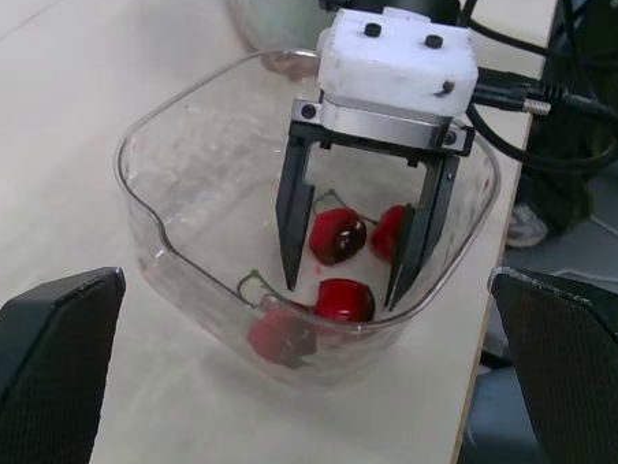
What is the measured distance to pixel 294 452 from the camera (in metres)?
0.233

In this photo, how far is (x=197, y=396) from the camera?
24.2cm

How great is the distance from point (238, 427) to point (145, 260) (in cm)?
10.2

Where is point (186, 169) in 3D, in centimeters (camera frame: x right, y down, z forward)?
(-7.6, -3.9, 33.0)

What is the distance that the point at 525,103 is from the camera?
0.706 feet

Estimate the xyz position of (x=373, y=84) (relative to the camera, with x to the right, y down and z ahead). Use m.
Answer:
(0.020, -0.047, 0.176)

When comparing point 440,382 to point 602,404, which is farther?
point 440,382

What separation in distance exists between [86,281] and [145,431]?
0.550 ft

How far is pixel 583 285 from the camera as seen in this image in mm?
85

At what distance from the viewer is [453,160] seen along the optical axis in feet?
0.758

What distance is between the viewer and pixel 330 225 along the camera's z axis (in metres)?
0.292

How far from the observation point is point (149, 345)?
253mm

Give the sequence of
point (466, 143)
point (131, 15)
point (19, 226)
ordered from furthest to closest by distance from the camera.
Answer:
point (131, 15) > point (19, 226) > point (466, 143)

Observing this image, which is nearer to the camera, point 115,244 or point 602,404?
point 602,404

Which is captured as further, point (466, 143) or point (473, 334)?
point (473, 334)

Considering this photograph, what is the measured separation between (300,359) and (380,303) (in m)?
0.058

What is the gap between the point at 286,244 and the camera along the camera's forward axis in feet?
0.864

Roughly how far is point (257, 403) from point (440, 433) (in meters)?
0.086

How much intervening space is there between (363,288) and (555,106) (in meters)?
0.113

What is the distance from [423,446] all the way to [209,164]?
201 mm

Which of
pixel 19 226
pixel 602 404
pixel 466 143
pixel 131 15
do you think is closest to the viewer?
pixel 602 404

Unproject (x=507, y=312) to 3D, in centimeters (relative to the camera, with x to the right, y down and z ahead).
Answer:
(3.6, 1.5, 10.0)

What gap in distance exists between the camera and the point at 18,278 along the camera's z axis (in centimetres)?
26.4
